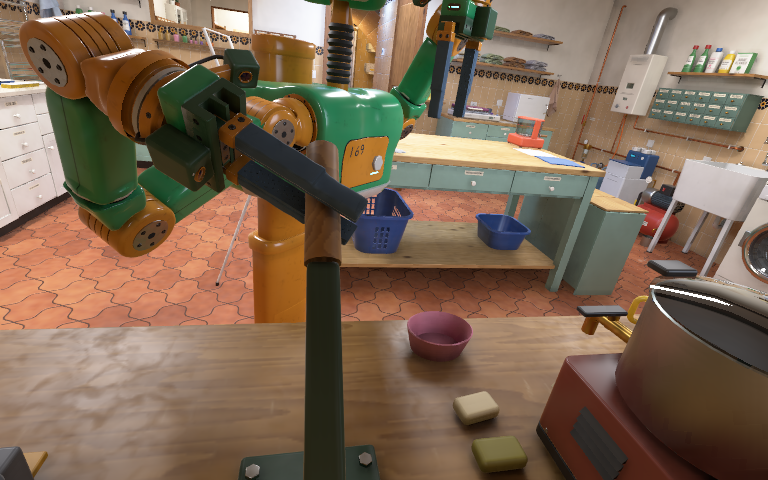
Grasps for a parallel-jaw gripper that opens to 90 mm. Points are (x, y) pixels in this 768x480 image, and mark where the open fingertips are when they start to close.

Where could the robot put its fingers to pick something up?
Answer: [[405, 330], [452, 364]]

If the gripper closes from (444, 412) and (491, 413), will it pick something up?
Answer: No

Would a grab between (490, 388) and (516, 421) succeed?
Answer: No

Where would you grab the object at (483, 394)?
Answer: [[462, 389], [490, 436]]

